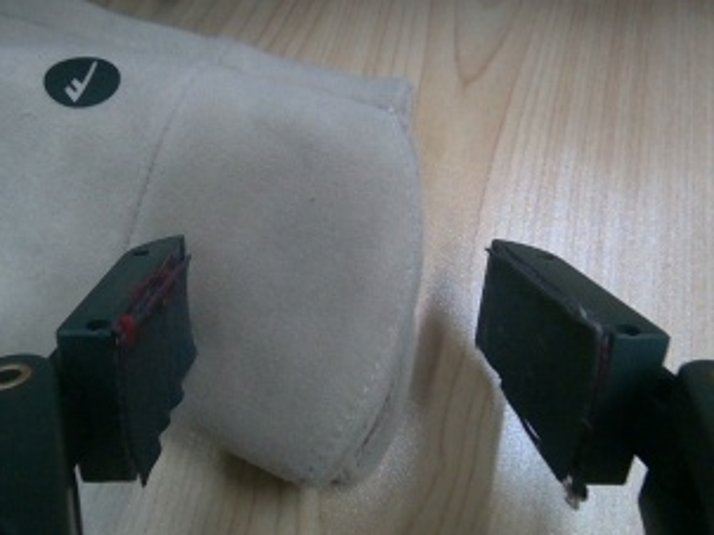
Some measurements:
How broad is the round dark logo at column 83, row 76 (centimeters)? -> It measures about 1.7 cm.
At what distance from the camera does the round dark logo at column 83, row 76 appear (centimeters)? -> Maybe 11.4 cm.
